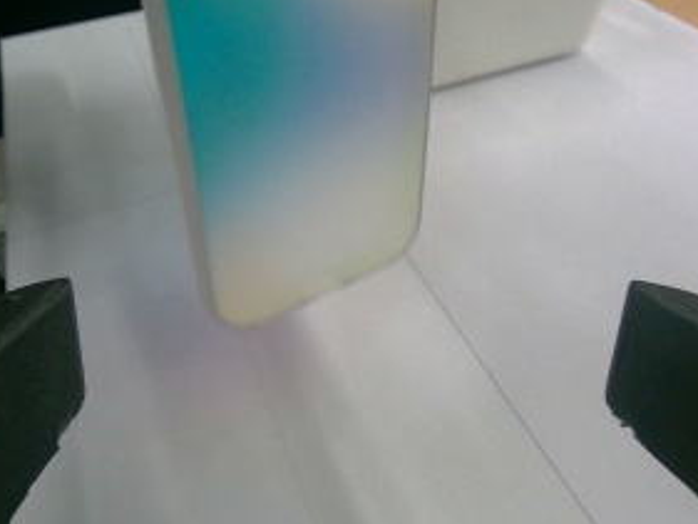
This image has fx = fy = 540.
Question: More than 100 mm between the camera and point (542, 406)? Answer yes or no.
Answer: Yes

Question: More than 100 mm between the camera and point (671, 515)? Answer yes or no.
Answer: Yes

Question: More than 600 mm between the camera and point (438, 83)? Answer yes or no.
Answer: No

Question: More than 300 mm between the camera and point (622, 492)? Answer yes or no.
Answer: No

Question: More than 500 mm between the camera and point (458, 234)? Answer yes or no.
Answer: No

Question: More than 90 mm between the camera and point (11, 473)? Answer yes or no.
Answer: No

